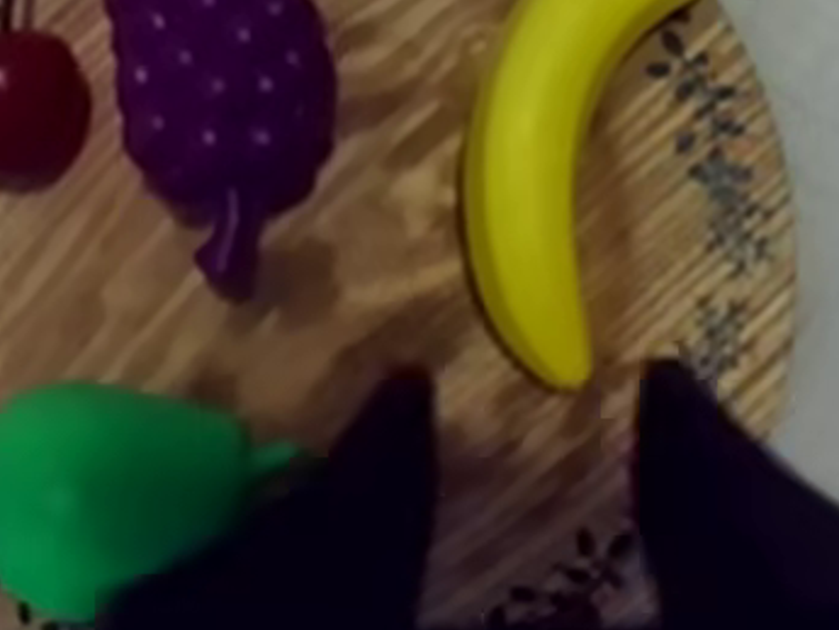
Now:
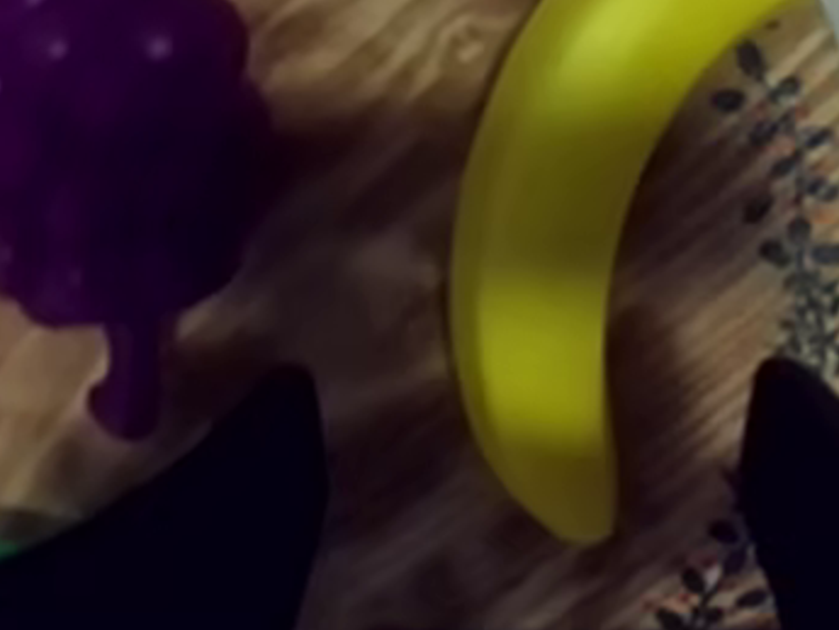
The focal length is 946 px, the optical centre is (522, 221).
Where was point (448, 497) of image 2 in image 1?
[458, 371]
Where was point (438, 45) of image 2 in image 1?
[456, 43]
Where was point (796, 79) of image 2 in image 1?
[705, 54]
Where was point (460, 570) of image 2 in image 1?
[466, 434]
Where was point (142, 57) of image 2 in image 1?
[262, 12]
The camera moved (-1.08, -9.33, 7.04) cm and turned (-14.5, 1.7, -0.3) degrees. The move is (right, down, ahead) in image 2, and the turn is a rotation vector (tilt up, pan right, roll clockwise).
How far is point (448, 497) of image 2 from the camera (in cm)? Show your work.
Match in image 1: (458, 371)
Lens distortion: too large to triangulate
Depth by eye ≈ 21.9 cm
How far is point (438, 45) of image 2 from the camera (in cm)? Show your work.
Match in image 1: (456, 43)
Lens distortion: small
With the camera's turn undone = (456, 43) rotated by (14.5, -1.7, 0.3) degrees = (422, -225)
Disparity in y = -225 − 45 = -270 px
Pixels from centre = -225 − 221 = -446 px
Depth = (focal length × move down − pixels from centre × move ahead) ÷ disparity = (946 × (-9.33) − (-446) × 7.04) ÷ (-270) = (-8826.18 − (-3139.84)) ÷ (-270) = -5686.34 ÷ (-270) = 21.1 cm
